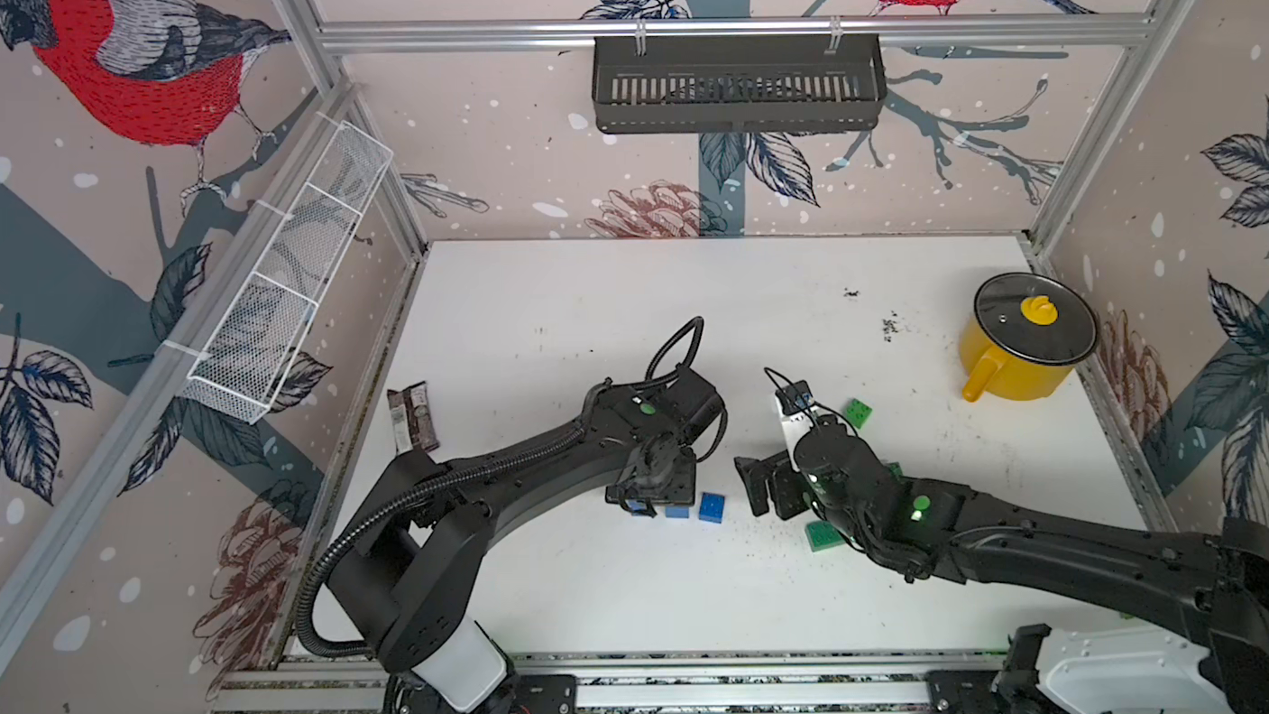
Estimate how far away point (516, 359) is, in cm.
107.0
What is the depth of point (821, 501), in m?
0.64
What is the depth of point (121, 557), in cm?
64.1
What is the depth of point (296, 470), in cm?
91.9
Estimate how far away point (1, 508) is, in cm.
54.3
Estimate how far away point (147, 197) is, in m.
0.69
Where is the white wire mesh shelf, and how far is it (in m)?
(248, 347), 0.810 m
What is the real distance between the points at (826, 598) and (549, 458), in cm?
48.4
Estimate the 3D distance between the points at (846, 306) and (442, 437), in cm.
68.9
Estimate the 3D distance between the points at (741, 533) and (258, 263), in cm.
68.0
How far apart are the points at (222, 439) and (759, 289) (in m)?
0.80
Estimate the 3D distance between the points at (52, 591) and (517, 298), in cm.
70.9
